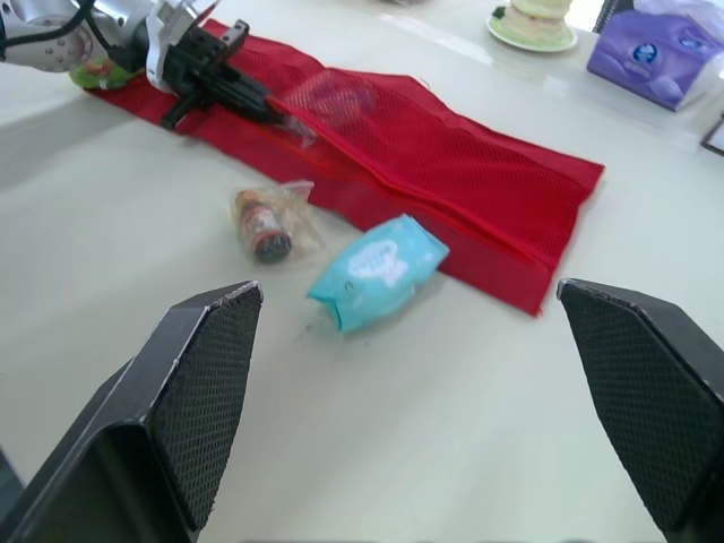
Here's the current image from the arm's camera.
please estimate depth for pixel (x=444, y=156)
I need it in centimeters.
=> Roughly 38.2 cm from the viewpoint.
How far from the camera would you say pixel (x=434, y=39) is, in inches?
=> The camera is 22.0 in from pixel (x=434, y=39).
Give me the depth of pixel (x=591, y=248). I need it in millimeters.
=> Around 329 mm.
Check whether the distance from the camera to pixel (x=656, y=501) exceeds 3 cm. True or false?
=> true
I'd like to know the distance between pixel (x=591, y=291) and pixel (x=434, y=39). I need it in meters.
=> Approximately 0.559 m.
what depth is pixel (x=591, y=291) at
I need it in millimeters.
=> About 89 mm from the camera.
